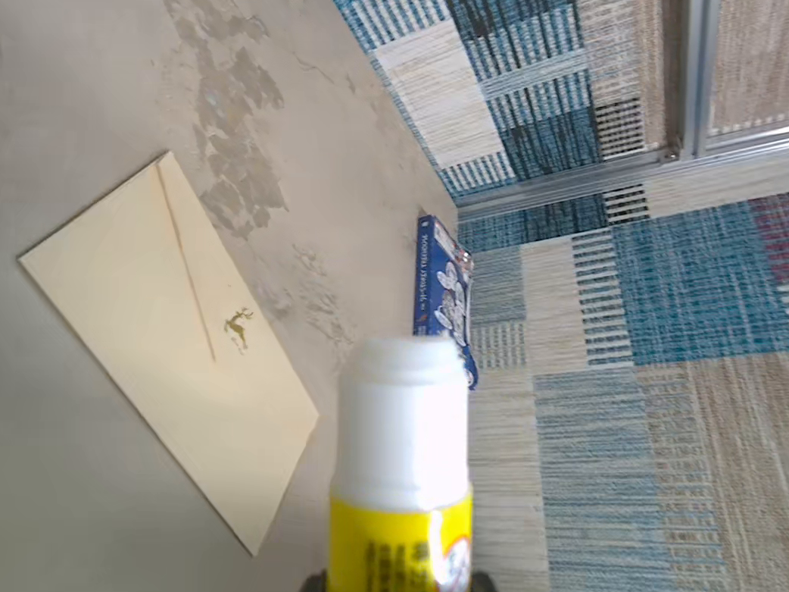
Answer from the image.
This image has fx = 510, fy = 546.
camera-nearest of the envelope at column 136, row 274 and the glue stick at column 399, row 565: the glue stick
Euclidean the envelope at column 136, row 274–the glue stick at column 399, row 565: 9.8 in
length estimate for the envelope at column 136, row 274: 8.5 in
